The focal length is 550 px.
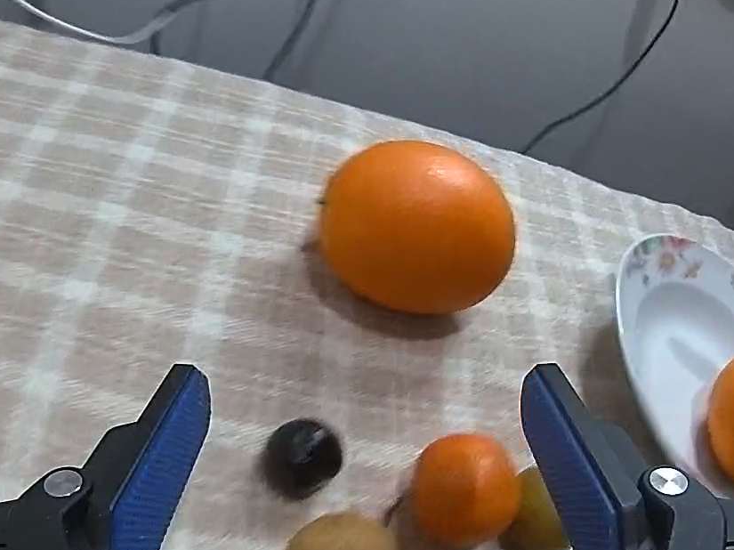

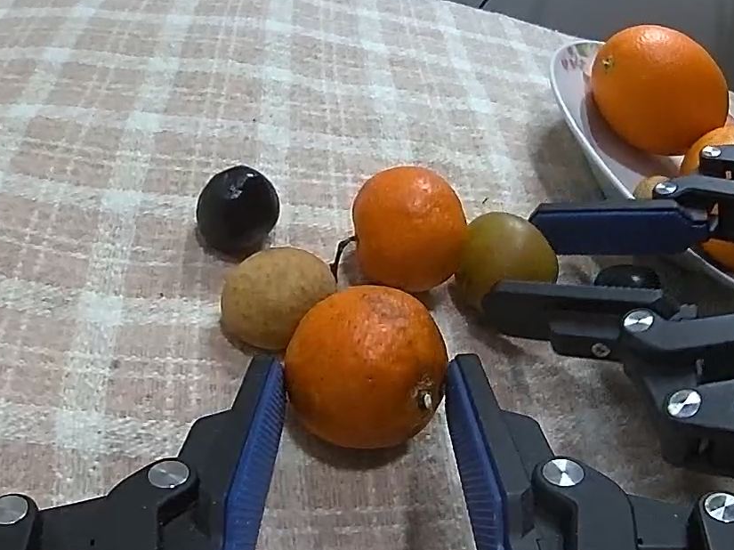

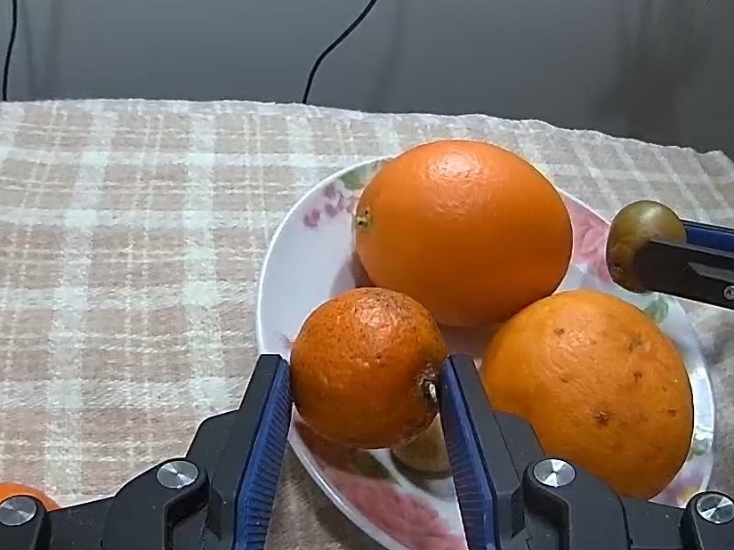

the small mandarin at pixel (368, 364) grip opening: 3.3 cm
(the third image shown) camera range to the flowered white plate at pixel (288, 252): 17.5 cm
